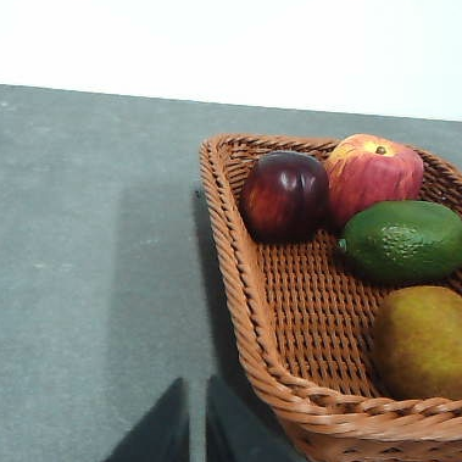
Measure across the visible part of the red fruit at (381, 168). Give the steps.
Physical span: about 6.6 cm
Opposite edges: (328, 187), (419, 155)
Apparent span = sqrt((419 - 328)^2 + (187 - 155)^2) = 96 px
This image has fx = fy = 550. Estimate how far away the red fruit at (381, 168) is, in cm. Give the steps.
Depth = focal length * physical span / apparent span = 550 * 6.6 / 96 = 37.8 cm
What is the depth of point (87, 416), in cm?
26.3
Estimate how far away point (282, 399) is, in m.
0.203
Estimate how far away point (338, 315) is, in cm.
33.6
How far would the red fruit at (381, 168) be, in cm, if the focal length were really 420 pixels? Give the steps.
Depth = focal length * physical span / apparent span = 420 * 6.6 / 96 = 28.9 cm
